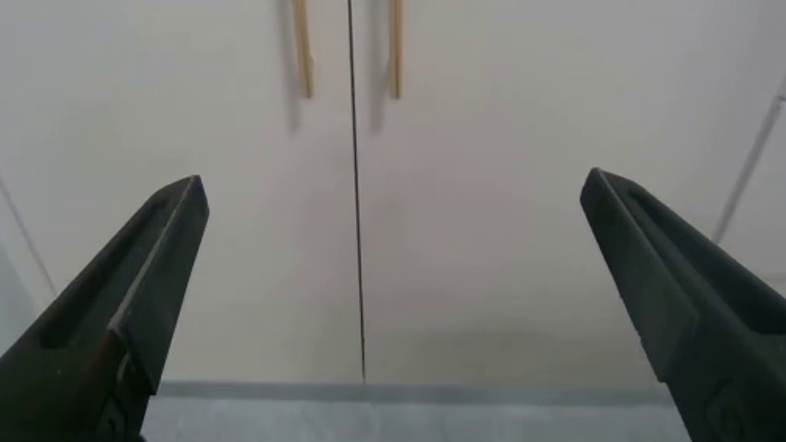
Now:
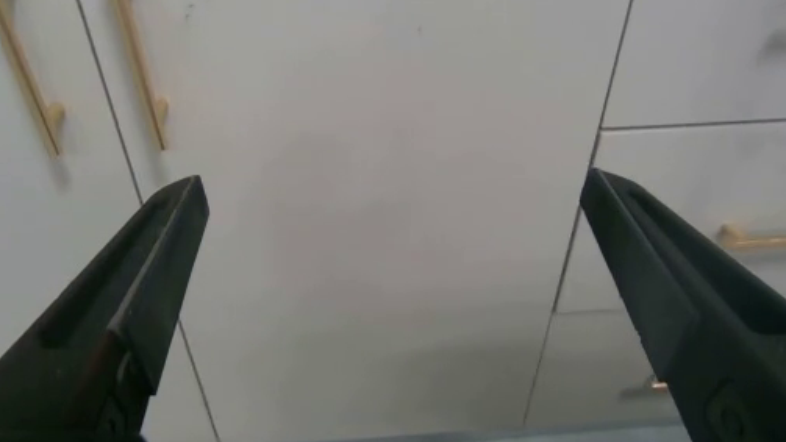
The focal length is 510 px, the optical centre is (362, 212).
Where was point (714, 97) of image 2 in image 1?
out of view
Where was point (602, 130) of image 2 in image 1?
[783, 100]
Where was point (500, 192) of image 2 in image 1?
[678, 156]
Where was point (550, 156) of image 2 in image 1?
[729, 125]
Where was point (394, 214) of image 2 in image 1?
[581, 171]
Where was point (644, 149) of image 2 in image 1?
out of view
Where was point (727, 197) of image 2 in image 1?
out of view
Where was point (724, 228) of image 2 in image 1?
out of view
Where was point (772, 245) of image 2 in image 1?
out of view
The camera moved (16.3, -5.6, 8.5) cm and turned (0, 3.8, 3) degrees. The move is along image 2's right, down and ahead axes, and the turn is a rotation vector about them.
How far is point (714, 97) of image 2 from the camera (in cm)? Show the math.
In image 1: out of view, so can't triangulate
Depth by eye ≈ 41.4 cm
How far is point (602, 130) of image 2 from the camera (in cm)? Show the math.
In image 1: (783, 100)
Lens distortion: small
With the camera's turn undone = (783, 100) rotated by (0, -3.8, -3) degrees = (723, 86)
Shift in x = 723 - 602 = 121 px
Pixels from centre = 723 - 362 = 361 px
Depth = (focal length · move right - pixels from centre · move ahead) / shift = (510 · 16.3 - 361 · 8.5) / 121 = (8313 - 3068.5) / 121 = 5244.5 / 121 = 43.3 cm
